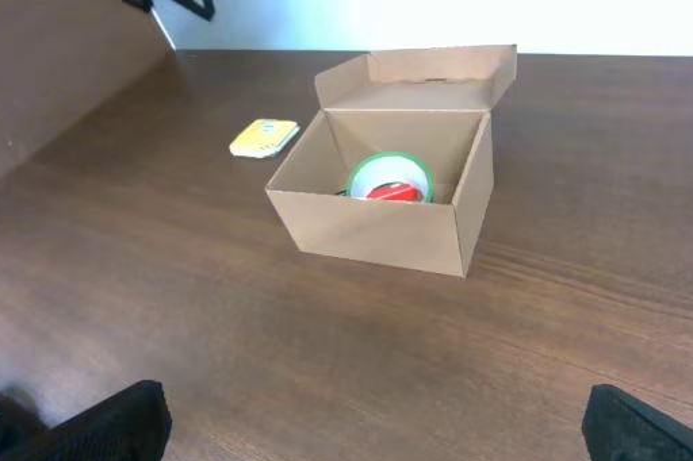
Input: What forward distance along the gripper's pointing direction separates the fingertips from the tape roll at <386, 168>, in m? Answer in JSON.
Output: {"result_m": 0.387}
